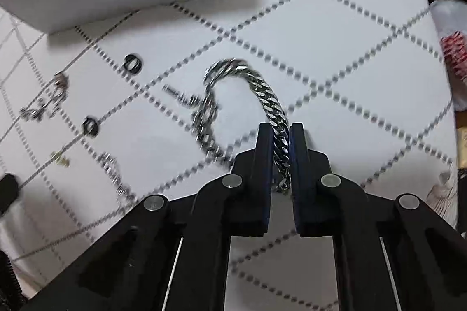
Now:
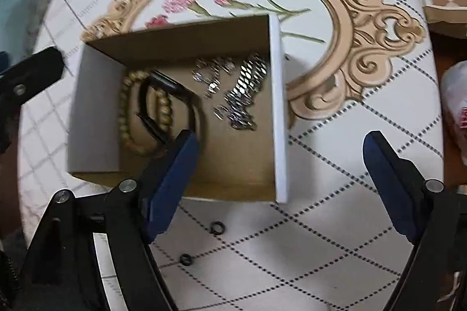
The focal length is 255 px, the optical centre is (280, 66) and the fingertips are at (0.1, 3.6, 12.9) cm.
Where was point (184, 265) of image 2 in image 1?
[89, 138]
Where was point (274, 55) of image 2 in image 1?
out of view
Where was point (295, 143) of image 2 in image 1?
out of view
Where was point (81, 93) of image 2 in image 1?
out of view
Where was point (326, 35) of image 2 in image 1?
out of view
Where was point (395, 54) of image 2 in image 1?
out of view
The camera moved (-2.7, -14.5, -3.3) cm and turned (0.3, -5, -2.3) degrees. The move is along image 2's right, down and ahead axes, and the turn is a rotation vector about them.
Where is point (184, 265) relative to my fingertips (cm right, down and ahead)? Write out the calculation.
Match in image 1: (89, 138)
Lens distortion: too large to triangulate
Estimated depth: about 17.2 cm
Right of the camera: about -9.1 cm
Down from the camera: about 18.8 cm
From the fingertips = (right, down, depth) - fingertips = (-9.1, 18.8, 17.2) - (0.1, 3.6, 12.9) = (-9.2, 15.2, 4.3) cm
Would the fingertips close on that exact spot? no
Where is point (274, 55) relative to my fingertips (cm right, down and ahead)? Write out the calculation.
Match in image 1: out of view, so can't triangulate
Estimated depth: about 15.3 cm
Right of the camera = (x - centre x) * depth / focal length = (274 - 280) * 15.3 / 255 = -0.4 cm
Down from the camera = (y - centre y) * depth / focal length = (55 - 66) * 15.3 / 255 = -0.7 cm
From the fingertips = (right, down, depth) - fingertips = (-0.4, -0.7, 15.3) - (0.1, 3.6, 12.9) = (-0.5, -4.3, 2.4) cm
Would the fingertips close on that exact spot? no
